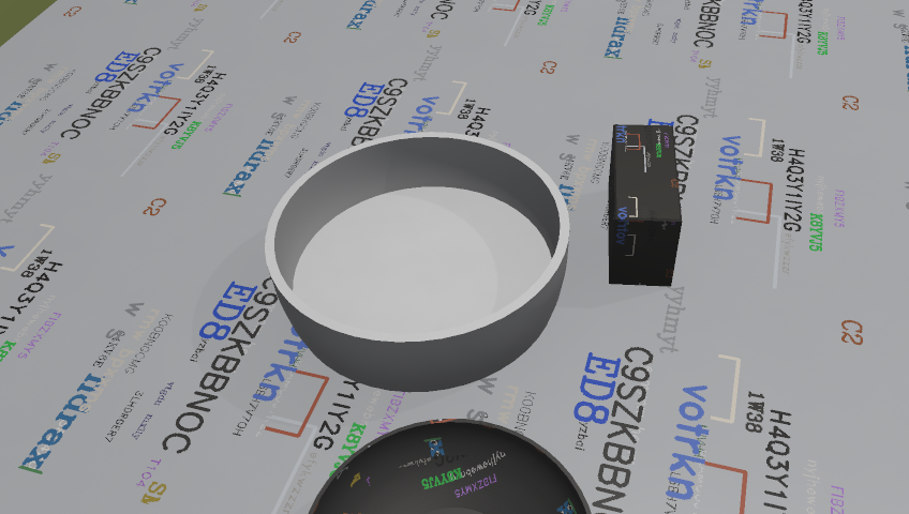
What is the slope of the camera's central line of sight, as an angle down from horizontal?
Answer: Approx. 45°
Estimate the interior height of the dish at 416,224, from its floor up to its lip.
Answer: Approx. 2.9 cm
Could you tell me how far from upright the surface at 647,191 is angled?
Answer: Approx. 90°
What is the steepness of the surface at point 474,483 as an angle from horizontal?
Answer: Approx. 30°
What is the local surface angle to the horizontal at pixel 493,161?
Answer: Approx. 89°
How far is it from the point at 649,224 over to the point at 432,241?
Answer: Approx. 10.2 cm
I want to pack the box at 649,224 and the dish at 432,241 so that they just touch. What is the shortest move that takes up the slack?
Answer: Approx. 1.9 cm
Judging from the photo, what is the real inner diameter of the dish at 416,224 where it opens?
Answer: Approx. 12.2 cm
